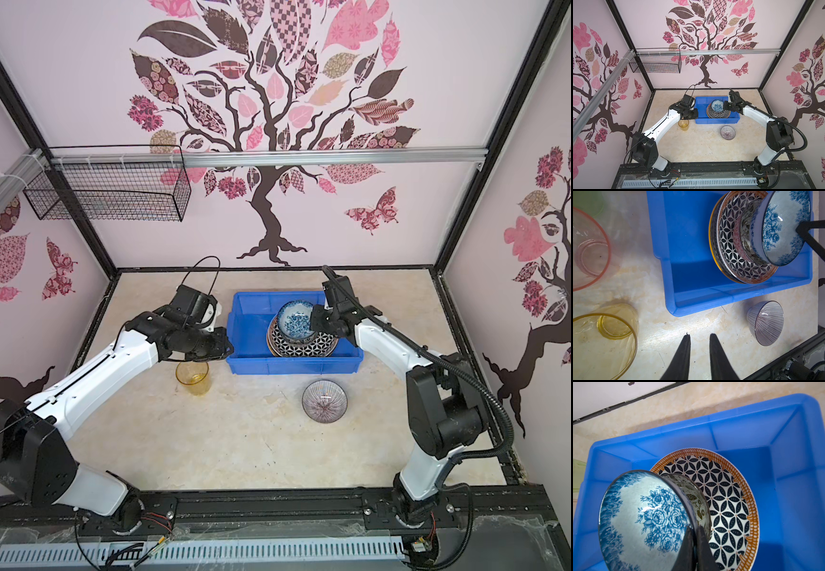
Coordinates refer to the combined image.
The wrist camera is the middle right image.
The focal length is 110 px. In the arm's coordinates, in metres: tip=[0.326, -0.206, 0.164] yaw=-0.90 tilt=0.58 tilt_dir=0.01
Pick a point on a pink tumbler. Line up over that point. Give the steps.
Pink tumbler: pixel (577, 248)
Spot straight below the gripper: (672, 304)
Error right in the image ≈ -0.154 m
Error up in the image ≈ 0.102 m
Image right, in the arm's axes = (cos(yaw), sin(yaw)) = (cos(-0.90), sin(-0.90)) = (0.622, -0.783)
Image up, in the arm's axes = (-sin(yaw), cos(yaw)) = (0.783, 0.622)
Move = error right × image right + error up × image up = -0.154 × (0.622, -0.783) + 0.102 × (0.783, 0.622) = (-0.016, 0.184) m
Target = tip + move = (0.326, -0.206) + (-0.016, 0.184) = (0.310, -0.022) m
Length of the move = √((-0.016)² + 0.184²) = 0.185 m
Lined up to begin with (within 0.02 m)? 0.185 ≥ 0.02, so no
